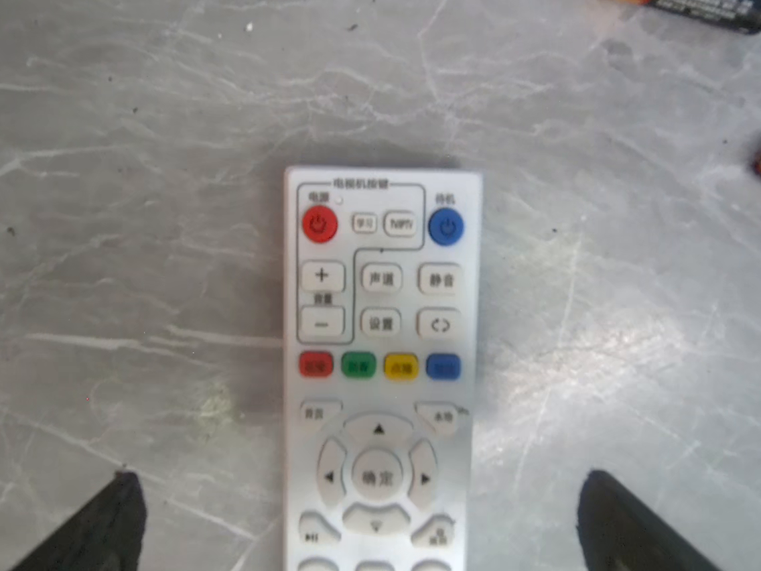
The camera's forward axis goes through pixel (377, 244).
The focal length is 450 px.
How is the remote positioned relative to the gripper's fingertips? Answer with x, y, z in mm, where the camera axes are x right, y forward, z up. (5, 18, 54)
